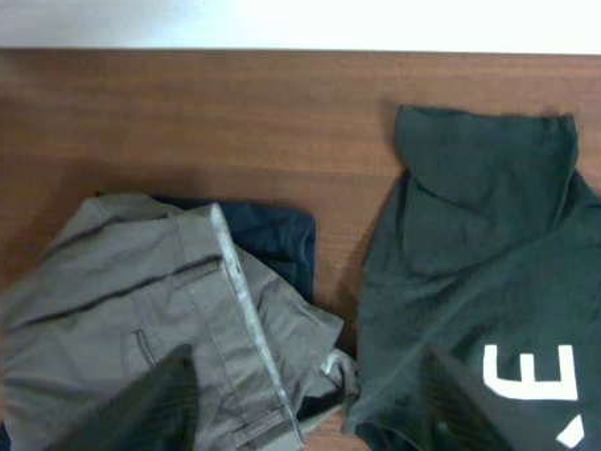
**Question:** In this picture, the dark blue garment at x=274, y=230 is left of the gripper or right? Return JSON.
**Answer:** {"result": "left"}

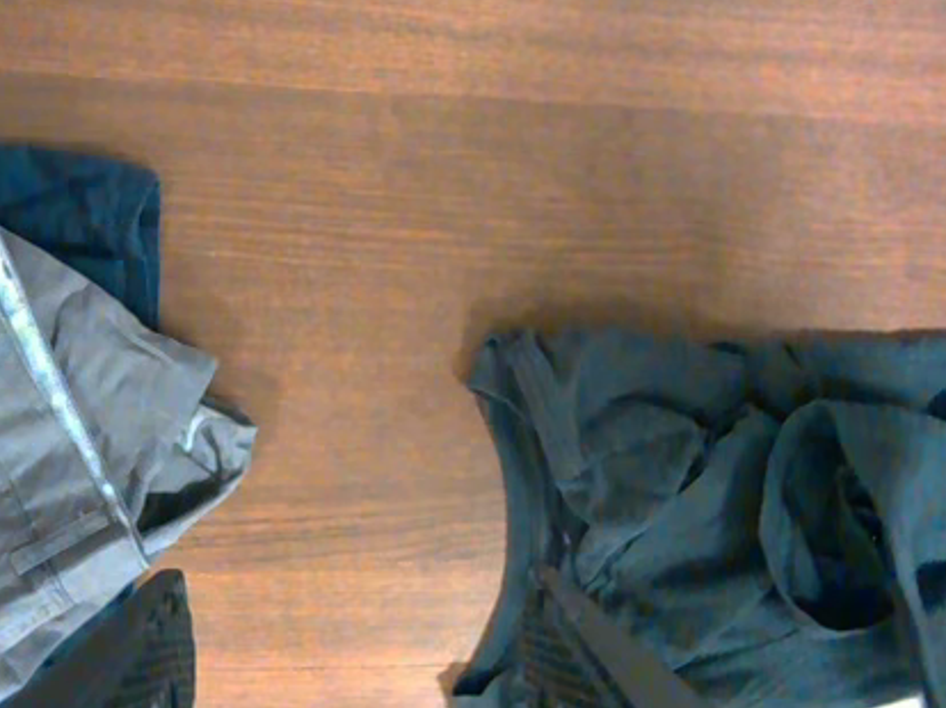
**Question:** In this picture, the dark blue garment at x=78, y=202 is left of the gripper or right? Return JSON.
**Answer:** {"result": "left"}

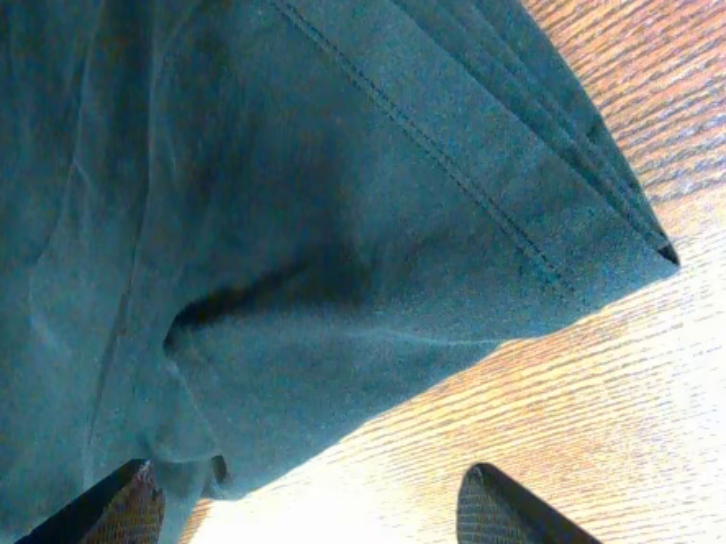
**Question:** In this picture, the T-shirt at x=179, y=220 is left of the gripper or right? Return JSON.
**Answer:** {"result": "left"}

